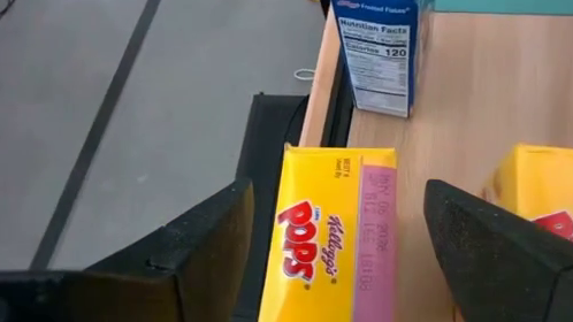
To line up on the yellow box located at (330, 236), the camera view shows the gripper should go down.
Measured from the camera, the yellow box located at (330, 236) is 12 centimetres away.
